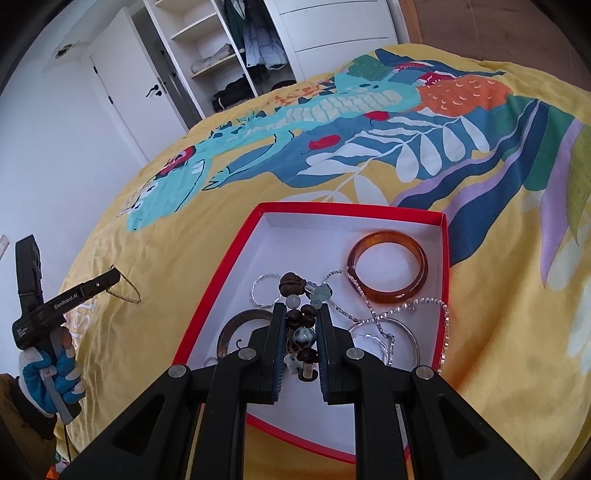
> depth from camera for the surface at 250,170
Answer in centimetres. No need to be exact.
41 cm
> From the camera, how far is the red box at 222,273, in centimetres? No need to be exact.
22 cm
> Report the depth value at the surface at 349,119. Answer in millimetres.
418 mm
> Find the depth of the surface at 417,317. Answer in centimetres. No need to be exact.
16 cm
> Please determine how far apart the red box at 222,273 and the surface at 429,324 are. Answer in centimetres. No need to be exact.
20 cm
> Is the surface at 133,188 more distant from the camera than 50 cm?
Yes
